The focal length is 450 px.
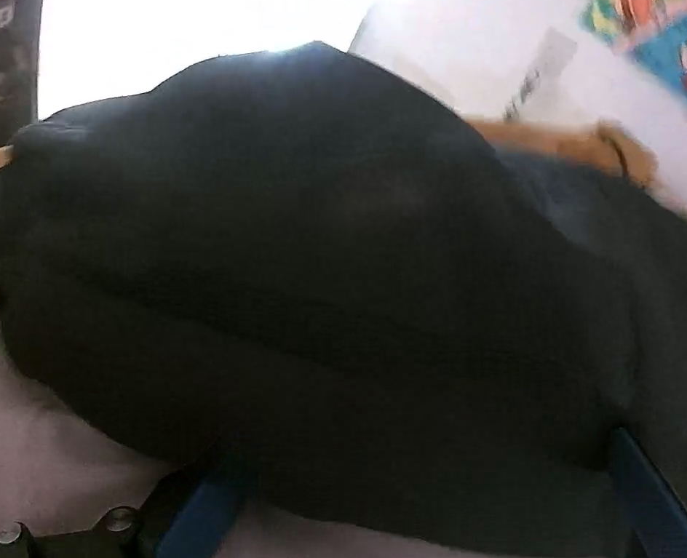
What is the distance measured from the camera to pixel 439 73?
831mm

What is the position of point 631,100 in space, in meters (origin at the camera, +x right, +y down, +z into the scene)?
(0.419, -0.281, 0.530)

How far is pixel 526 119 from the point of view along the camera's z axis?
0.694 metres

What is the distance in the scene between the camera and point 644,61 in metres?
0.495

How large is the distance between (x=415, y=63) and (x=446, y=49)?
0.090 meters

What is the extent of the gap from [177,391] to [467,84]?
2.773 feet

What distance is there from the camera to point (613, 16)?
1.684ft

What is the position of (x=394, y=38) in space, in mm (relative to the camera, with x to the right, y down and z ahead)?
(96, -553, 915)

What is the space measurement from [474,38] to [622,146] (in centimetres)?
40.4

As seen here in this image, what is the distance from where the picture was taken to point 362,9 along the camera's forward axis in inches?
39.38

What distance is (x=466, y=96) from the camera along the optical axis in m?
0.785

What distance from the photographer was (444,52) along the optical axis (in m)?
0.808

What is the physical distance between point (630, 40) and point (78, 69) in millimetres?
1035

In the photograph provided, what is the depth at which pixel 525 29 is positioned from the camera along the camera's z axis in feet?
2.136

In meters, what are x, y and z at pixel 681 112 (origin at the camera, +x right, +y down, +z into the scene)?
(0.470, -0.252, 0.470)

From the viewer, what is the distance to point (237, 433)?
85mm
